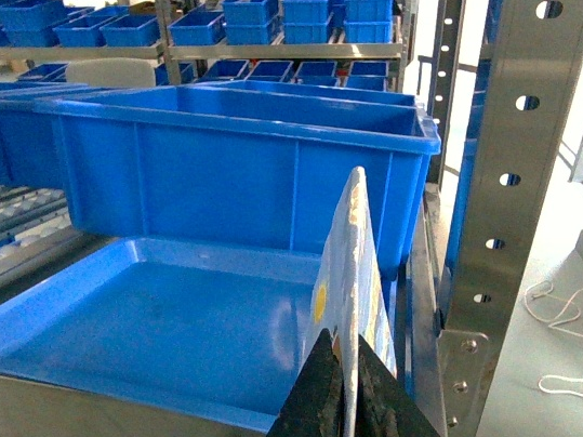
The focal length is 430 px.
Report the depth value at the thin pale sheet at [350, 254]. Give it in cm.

Roughly 10.6 centimetres.

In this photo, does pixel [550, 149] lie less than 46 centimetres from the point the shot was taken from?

yes

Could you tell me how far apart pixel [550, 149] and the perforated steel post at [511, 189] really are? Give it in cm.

Somewhere around 3.3 centimetres.

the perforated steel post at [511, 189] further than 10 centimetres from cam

yes

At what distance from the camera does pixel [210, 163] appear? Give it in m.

0.498 metres.

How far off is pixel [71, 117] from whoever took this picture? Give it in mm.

I'd say 521 millimetres.

